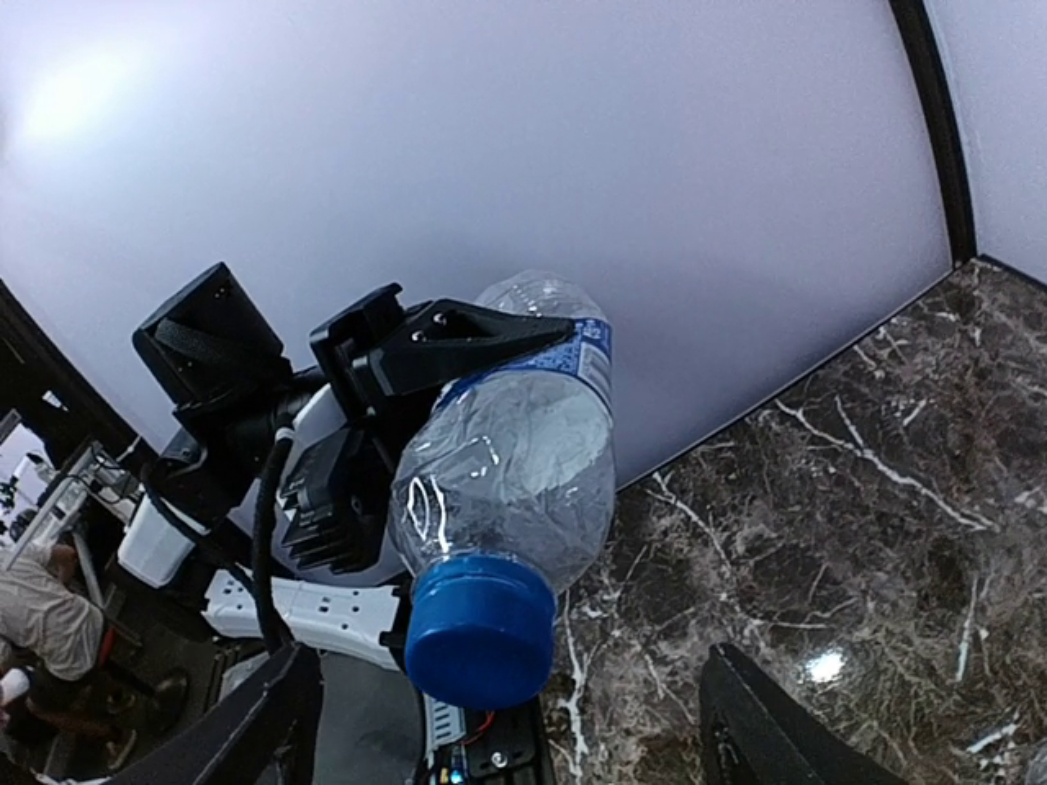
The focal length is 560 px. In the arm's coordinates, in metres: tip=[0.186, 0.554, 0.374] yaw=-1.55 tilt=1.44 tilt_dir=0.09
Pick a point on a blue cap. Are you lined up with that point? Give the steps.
Blue cap: pixel (478, 653)
Where the gripper would land, going straight down: (520, 685)
Gap right in the image: about -0.005 m
Gap up in the image: about 0.006 m
Image right, in the arm's axes = (cos(yaw), sin(yaw)) = (cos(-1.55), sin(-1.55)) = (0.021, -1.000)
Image up, in the arm's axes = (-sin(yaw), cos(yaw)) = (1.000, 0.021)
Move = gap right * image right + gap up * image up = -0.005 * (0.021, -1.000) + 0.006 * (1.000, 0.021) = (0.006, 0.005) m
Target = tip + move = (0.186, 0.554) + (0.006, 0.005) = (0.192, 0.559) m
Distance to move = sqrt(0.006^2 + 0.005^2) = 0.008 m
Lined up (within 0.02 m)? 0.008 < 0.02, so yes
